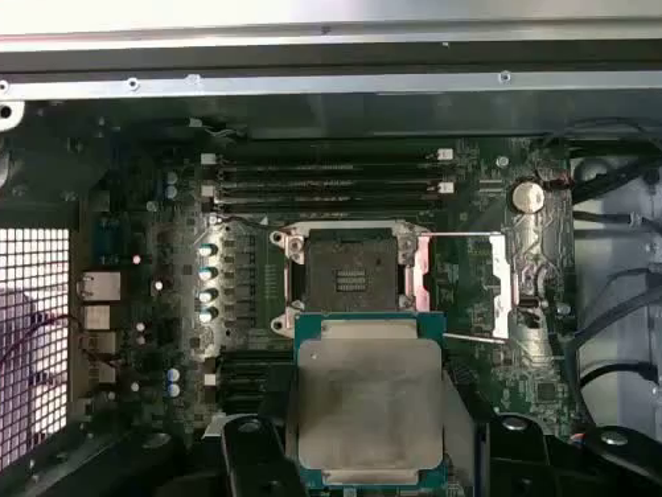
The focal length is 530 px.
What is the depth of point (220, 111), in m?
0.285
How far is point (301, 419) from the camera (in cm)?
15.2
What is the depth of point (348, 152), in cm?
34.0
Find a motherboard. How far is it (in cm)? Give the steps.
Position in the image: (197, 222)
Endpoints: (122, 287), (572, 287)
Span in pixels = 572 − 122 = 450 px
True span ≈ 28.2 cm
Distance = focal length × true span ÷ span in pixels = 530 × 28.2 ÷ 450 = 33.2 cm
